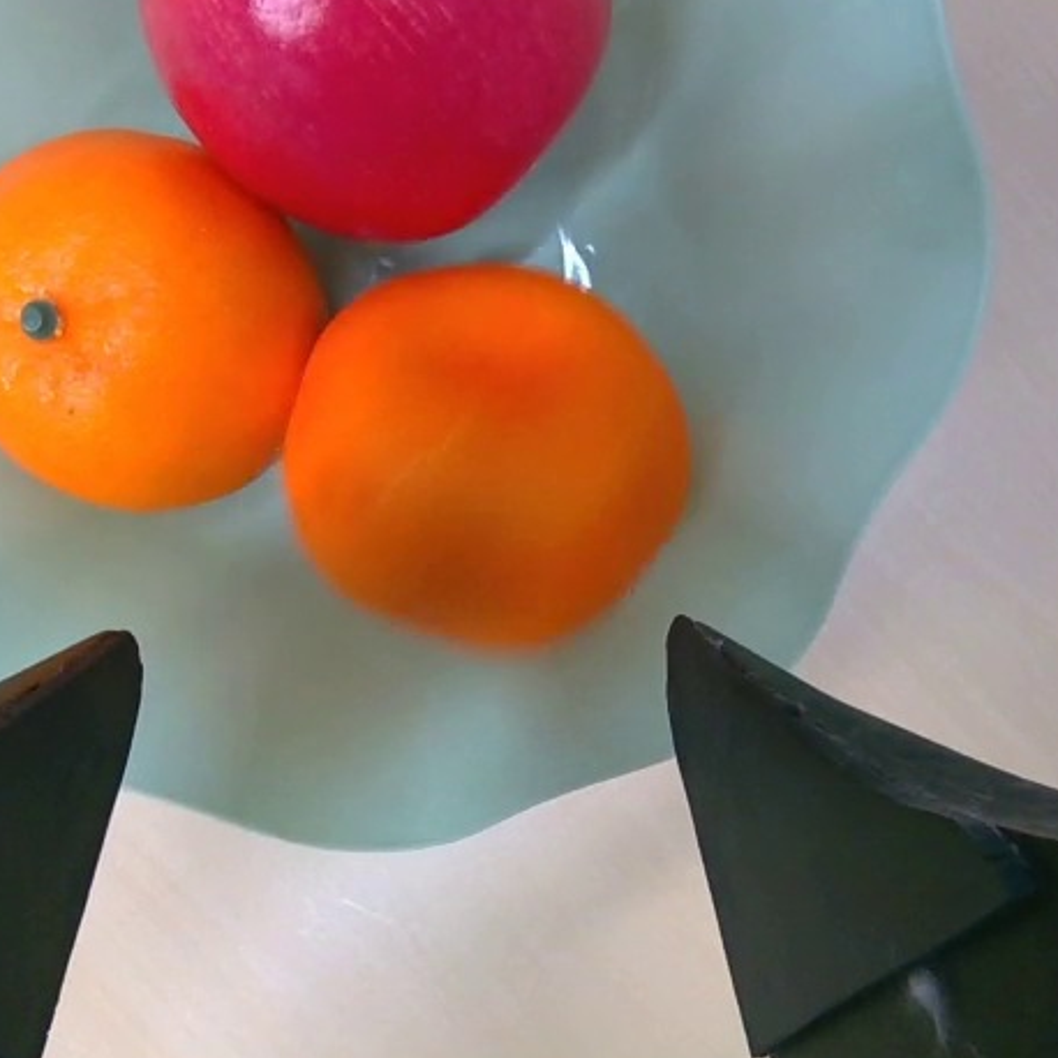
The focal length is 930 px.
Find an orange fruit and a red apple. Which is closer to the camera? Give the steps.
Orange fruit: at (132, 310), depth ≈ 15.9 cm
Red apple: at (377, 102), depth ≈ 13.6 cm
Compare the depths: 13.6 < 15.9
Closer: red apple
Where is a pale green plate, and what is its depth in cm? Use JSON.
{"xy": [763, 183], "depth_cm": 18.0}
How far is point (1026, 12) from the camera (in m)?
0.192
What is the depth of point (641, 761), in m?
0.172
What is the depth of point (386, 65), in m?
0.133
